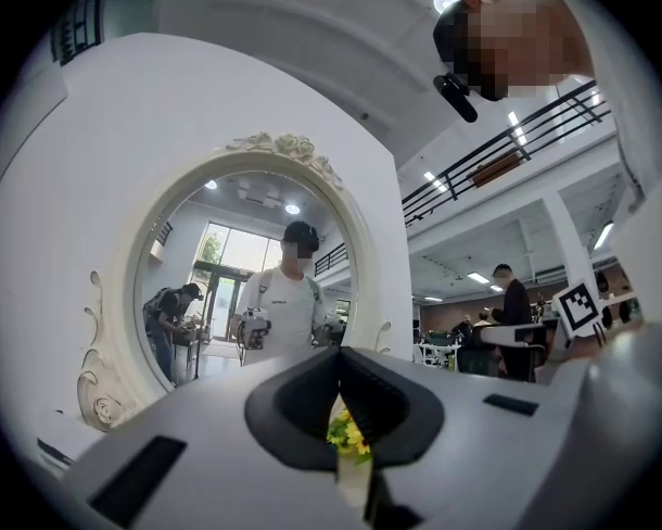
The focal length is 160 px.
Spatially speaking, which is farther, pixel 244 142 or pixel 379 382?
pixel 244 142

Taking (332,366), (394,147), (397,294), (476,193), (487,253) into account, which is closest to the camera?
(332,366)

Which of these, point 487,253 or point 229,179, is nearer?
point 229,179

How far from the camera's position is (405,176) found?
421.2 cm

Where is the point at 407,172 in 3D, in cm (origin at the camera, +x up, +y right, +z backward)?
(266.7, 216.2, -406.9)

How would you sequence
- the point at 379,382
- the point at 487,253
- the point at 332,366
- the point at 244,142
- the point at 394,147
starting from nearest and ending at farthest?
the point at 379,382 → the point at 332,366 → the point at 244,142 → the point at 487,253 → the point at 394,147

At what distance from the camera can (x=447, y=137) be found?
284.6cm

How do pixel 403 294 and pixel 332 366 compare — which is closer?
pixel 332 366

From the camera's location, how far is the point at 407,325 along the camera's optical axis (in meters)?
0.467

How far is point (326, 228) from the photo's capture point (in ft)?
1.328

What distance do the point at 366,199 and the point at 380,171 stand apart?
255mm

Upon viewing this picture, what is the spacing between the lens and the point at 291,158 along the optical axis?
36.3cm

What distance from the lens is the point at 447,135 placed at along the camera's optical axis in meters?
2.795

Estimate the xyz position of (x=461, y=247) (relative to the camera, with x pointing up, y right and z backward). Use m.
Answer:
(0.352, 2.479, -2.609)

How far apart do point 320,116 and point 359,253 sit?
1.986 feet

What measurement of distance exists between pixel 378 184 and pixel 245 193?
0.482m

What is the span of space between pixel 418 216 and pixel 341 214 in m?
3.062

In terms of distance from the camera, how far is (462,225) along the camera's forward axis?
192.9 cm

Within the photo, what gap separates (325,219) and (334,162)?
0.756 feet

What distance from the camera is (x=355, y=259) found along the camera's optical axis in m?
0.411

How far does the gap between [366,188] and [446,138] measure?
4.527 m

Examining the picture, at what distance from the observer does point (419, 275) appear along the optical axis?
13.005 ft

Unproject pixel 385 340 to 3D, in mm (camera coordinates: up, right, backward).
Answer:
(-181, 131, -360)
